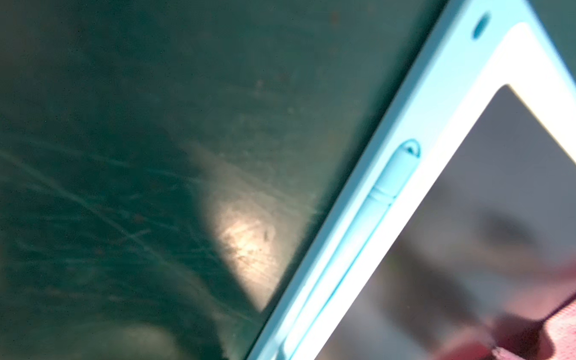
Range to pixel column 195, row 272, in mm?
Approx. 66 mm.

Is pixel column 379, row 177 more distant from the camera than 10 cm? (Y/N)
N.

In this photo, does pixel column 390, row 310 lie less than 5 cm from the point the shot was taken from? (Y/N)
N.

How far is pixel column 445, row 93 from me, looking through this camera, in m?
Approx. 0.070 m.

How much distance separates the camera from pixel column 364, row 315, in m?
Approx. 0.103 m.

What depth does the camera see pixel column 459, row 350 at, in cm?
Approx. 17.1 cm.

